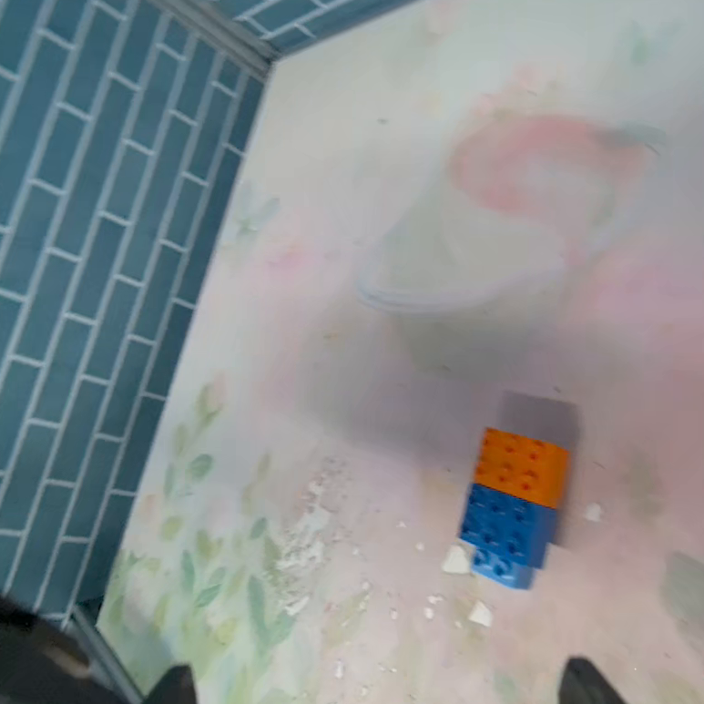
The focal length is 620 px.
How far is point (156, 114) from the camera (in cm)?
76.1
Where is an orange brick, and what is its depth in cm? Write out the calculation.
Pixel: (519, 465)
Opposite edges: (479, 457), (564, 479)
Size in the image = √((564 - 479)² + (479 - 457)²) = 88 px
Actual size ≈ 4.9 cm
Distance = focal length × actual size / size in the image = 620 × 4.9 / 88 = 34.5 cm
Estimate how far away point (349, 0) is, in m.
0.74
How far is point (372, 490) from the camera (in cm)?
48.2
